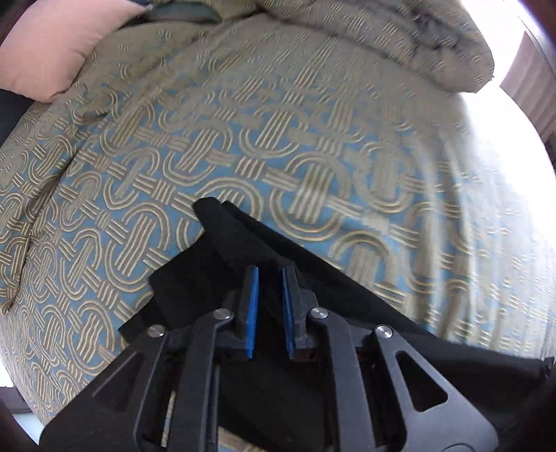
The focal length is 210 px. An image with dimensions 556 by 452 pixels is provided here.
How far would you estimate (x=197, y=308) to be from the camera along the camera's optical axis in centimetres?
13.6

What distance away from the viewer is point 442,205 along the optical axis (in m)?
0.167

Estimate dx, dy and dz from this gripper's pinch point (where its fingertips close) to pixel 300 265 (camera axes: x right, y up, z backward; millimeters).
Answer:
(23, 6, -13)

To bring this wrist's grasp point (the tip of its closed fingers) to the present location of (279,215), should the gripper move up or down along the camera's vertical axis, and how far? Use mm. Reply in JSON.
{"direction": "up", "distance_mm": 40}

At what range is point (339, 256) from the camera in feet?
0.500

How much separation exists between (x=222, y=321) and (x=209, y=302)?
0.073m

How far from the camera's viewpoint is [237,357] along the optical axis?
0.064 meters

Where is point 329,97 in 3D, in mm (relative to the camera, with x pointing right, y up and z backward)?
(77, 155, -227)

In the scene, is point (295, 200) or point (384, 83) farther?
point (384, 83)

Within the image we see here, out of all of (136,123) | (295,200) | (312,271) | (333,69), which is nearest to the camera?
(312,271)

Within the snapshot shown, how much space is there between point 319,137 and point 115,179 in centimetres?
21.9

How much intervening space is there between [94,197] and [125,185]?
1.79 inches

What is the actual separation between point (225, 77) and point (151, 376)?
0.322 meters

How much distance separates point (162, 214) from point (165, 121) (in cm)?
12.6

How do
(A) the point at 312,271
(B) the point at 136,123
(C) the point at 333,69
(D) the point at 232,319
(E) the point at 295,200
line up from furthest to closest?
(C) the point at 333,69
(B) the point at 136,123
(E) the point at 295,200
(A) the point at 312,271
(D) the point at 232,319

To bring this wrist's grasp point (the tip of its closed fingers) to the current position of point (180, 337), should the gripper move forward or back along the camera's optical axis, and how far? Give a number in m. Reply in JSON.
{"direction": "back", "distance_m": 0.062}

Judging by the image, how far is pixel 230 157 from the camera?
0.622 ft

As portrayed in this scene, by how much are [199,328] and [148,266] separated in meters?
0.110

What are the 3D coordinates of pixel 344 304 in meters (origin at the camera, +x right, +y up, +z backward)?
(0.050, -0.053, -0.126)

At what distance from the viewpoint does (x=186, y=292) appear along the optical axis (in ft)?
0.468

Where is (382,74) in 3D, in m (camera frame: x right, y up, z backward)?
(0.202, 0.261, -0.269)

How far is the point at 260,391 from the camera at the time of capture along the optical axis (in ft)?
0.369

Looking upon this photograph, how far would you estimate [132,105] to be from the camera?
22.6 centimetres

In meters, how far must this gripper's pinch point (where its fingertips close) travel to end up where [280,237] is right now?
0.034

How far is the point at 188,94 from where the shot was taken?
233mm

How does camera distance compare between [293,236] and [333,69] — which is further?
[333,69]
